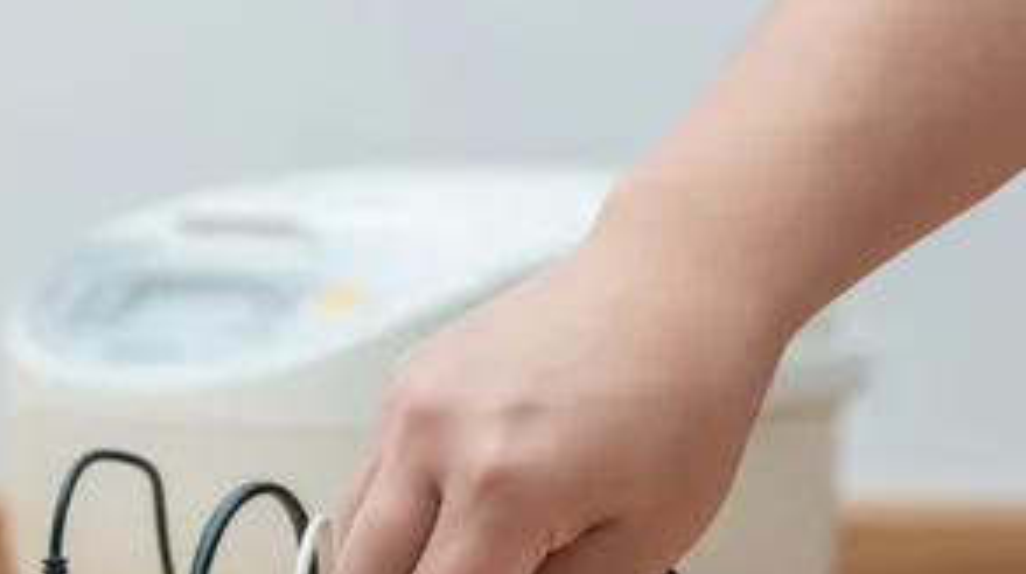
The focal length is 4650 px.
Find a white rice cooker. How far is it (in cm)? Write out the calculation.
Pixel: (302, 393)
Opposite edges: (8, 351), (835, 526)
Apparent size = √((835 − 8)² + (526 − 351)²) = 845 px
Actual size ≈ 36.0 cm
Depth = focal length × actual size / apparent size = 4650 × 36.0 / 845 = 198.1 cm
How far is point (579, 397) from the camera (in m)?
1.192
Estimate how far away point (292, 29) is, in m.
2.602
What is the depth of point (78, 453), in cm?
196.8
